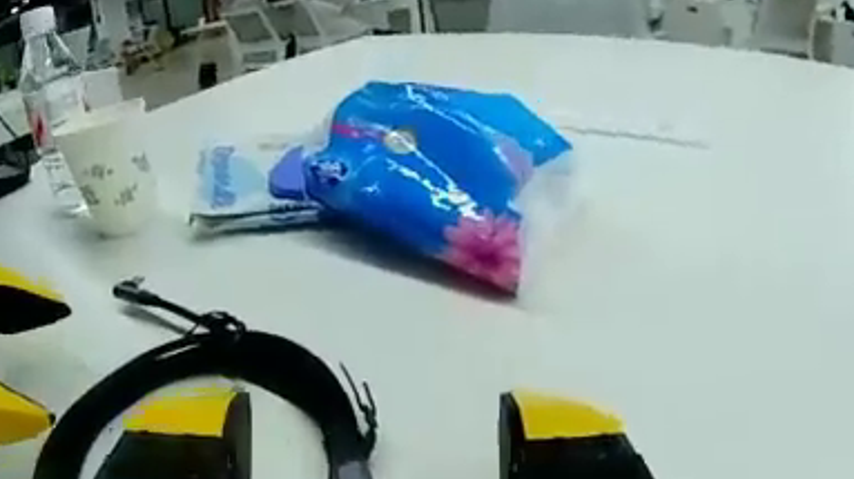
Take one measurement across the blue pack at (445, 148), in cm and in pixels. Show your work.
True size ≈ 8.5 cm
Opposite edges: (403, 245), (470, 92)
Size in pixels = √((470 - 403)² + (245 - 92)²) = 167 px
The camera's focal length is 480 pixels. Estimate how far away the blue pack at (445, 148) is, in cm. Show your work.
Distance = focal length · true size / size in pixels = 480 · 8.5 / 167 = 24.4 cm
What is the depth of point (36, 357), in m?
0.191
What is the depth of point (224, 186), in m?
0.316
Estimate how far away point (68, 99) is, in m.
0.329
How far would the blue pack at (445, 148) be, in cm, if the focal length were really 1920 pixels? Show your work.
Distance = focal length · true size / size in pixels = 1920 · 8.5 / 167 = 97.7 cm
